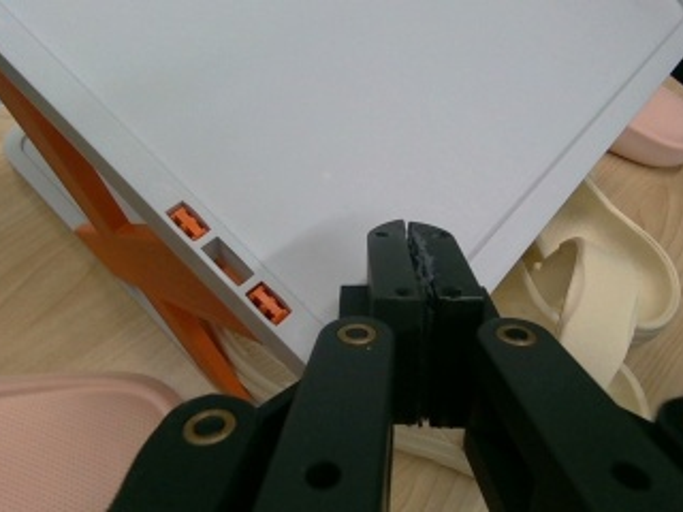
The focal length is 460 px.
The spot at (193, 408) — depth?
6.1 cm
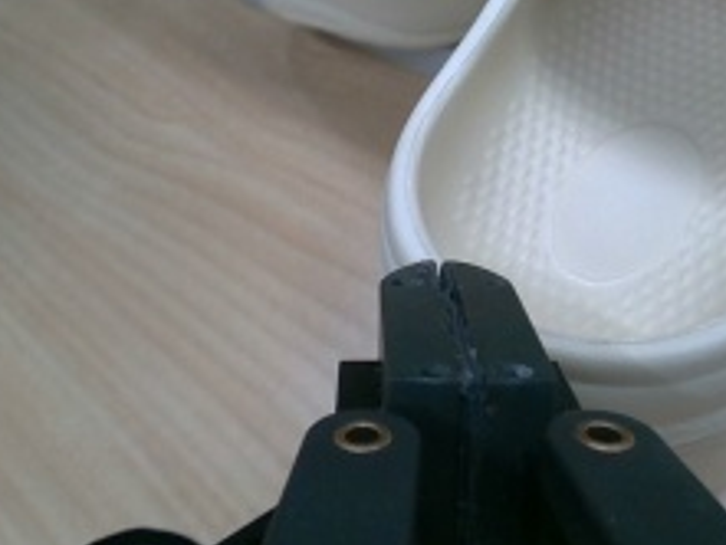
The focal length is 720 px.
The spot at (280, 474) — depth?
16.4 cm
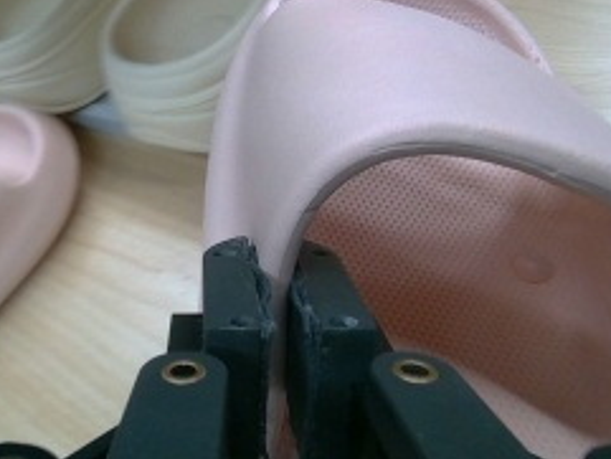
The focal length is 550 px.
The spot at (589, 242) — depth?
13.2 cm
